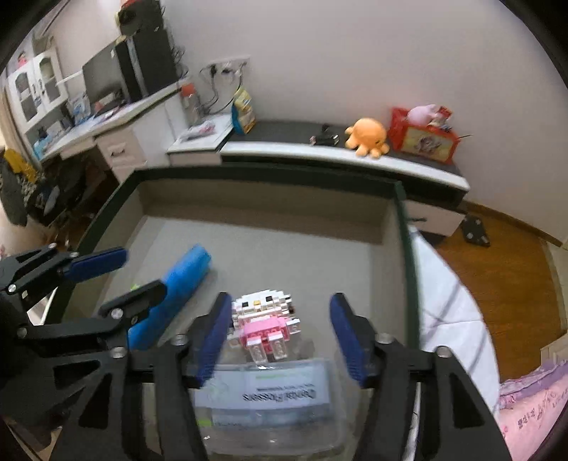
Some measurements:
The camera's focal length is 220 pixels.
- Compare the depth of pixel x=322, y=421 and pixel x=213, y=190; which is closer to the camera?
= pixel x=322, y=421
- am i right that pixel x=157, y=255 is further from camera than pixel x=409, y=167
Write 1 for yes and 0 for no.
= 0
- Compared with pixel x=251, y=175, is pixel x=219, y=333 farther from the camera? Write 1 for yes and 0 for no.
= 0
